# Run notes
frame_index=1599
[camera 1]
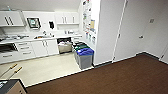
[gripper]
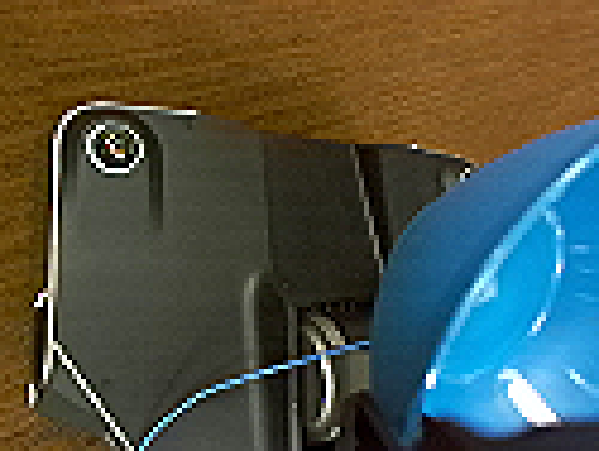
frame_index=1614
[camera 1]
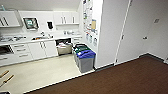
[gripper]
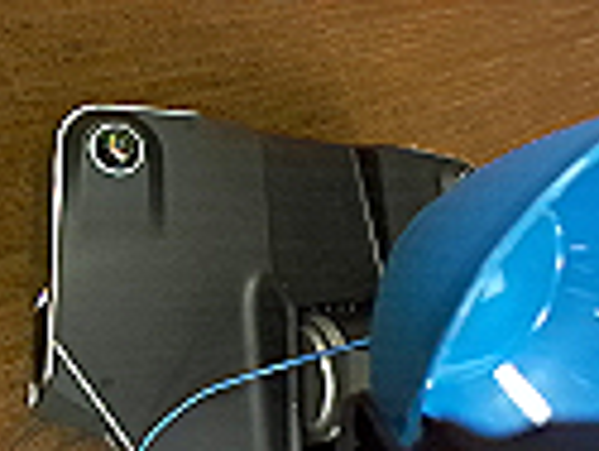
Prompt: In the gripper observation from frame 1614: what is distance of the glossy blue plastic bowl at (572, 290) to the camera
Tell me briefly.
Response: Close to 19.2 cm.

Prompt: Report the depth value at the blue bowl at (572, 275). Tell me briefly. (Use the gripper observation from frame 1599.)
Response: 19.4 cm, roughly.

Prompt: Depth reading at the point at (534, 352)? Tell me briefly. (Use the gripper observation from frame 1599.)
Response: Maybe 17.4 cm.

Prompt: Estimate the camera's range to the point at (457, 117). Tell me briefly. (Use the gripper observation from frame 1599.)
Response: Roughly 101.0 cm from the viewpoint.

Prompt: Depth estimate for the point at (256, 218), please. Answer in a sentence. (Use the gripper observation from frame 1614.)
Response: It's roughly 52.0 cm from the lens.

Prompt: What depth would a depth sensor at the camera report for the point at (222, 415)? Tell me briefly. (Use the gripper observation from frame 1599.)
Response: Roughly 43.8 cm from the viewpoint.

